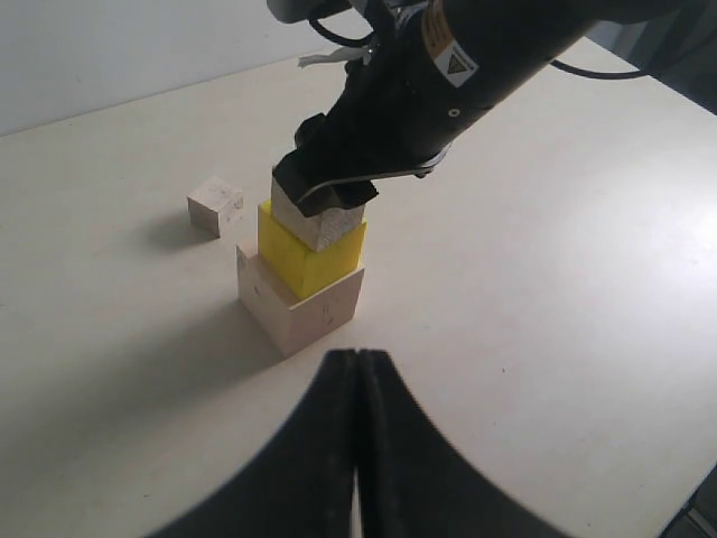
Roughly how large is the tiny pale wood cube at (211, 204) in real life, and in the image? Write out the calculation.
Real span ≈ 5.3 cm
Endpoints: (191, 193), (237, 219)
Apparent span = √((237 - 191)² + (219 - 193)²) = 53 px
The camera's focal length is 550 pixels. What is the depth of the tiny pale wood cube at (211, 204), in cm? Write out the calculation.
Depth = focal length × real span / apparent span = 550 × 5.3 / 53 = 55.0 cm
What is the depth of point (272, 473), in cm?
7.1
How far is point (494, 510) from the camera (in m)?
0.064
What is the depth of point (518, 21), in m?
0.248
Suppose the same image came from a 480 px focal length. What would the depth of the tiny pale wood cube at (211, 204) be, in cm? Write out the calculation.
Depth = focal length × real span / apparent span = 480 × 5.3 / 53 = 48.0 cm
